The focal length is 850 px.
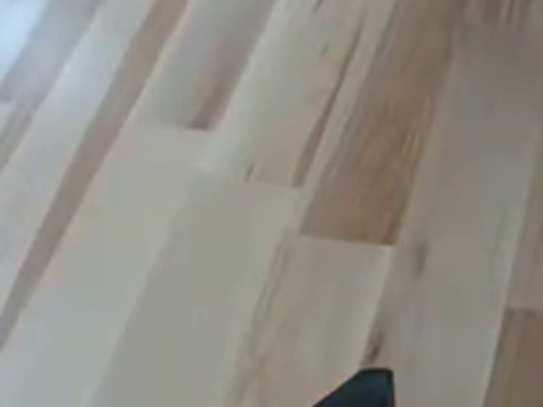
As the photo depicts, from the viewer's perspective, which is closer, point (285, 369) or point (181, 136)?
point (285, 369)

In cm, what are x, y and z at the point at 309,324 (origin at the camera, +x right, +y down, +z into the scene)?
(1.4, 4.3, 29.9)

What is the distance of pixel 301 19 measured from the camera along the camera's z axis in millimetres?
395

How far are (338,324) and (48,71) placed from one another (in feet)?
0.663

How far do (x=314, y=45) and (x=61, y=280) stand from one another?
14.5 centimetres

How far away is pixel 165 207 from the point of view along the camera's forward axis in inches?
13.81

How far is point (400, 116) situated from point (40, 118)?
16.2cm

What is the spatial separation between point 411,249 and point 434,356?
44 millimetres

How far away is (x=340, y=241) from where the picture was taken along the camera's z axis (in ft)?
1.039

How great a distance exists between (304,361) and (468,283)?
6.3 centimetres

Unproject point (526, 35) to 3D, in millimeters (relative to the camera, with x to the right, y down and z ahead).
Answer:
(108, -72, 352)

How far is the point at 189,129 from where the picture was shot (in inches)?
14.70

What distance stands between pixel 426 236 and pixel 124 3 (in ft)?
0.684

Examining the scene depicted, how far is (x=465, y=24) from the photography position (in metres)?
0.364

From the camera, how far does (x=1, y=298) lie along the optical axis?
1.138 feet

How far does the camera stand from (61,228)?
1.180ft

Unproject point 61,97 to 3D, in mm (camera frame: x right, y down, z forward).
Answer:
(-90, -46, 407)

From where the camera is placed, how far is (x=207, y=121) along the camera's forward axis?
373 mm

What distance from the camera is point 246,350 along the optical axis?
30.1 cm
